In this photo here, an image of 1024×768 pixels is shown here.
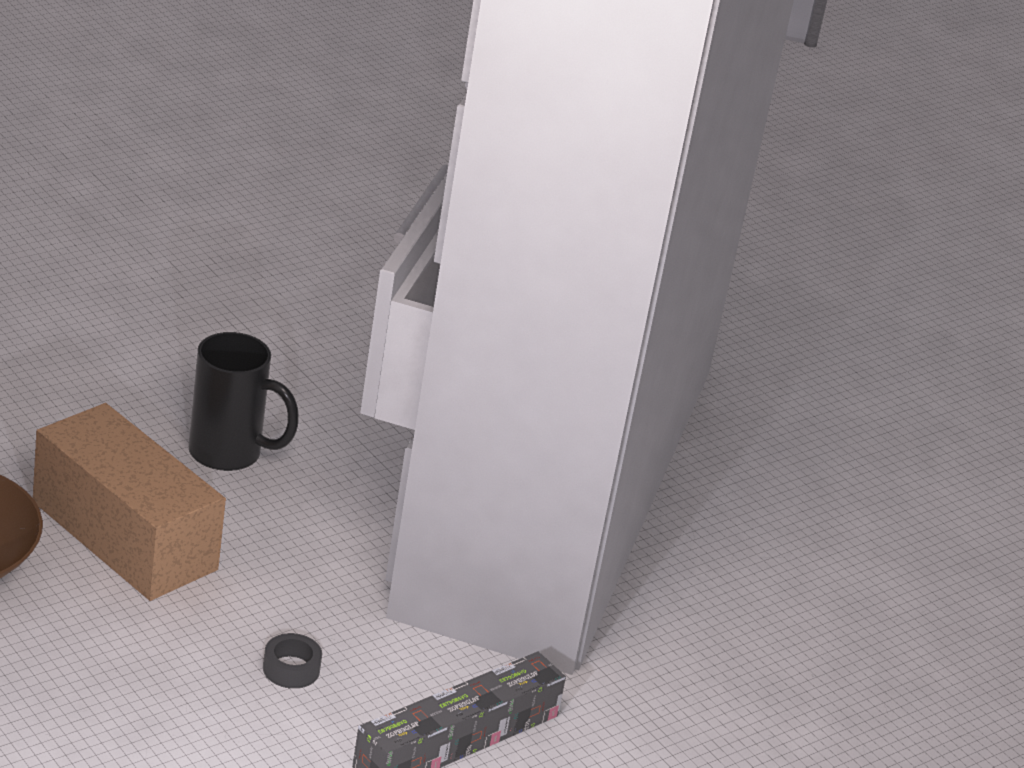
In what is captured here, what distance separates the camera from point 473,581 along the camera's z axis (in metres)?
2.184

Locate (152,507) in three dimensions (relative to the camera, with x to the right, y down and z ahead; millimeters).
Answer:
(-297, 102, 2180)

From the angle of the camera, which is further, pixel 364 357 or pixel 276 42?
pixel 276 42

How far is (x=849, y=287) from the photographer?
9.160 ft

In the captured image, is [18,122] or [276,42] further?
[276,42]

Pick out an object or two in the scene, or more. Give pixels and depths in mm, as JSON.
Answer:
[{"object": "mug", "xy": [234, 402], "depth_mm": 2326}, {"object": "box", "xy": [463, 717], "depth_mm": 2074}]

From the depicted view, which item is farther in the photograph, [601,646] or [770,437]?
[770,437]

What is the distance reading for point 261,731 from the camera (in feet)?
6.866

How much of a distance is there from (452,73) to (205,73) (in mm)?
290

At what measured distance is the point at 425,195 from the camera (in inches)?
91.13

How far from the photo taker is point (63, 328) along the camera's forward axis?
8.253 ft

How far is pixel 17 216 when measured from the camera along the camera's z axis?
2668 millimetres

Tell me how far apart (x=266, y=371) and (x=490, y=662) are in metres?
0.340

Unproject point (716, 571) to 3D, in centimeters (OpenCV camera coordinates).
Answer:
(18.2, 16.7, 235.1)

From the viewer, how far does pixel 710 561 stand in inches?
92.99

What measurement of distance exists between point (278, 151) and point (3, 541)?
75.5cm

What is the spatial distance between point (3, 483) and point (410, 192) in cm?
71.8

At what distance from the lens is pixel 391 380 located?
2.136 meters
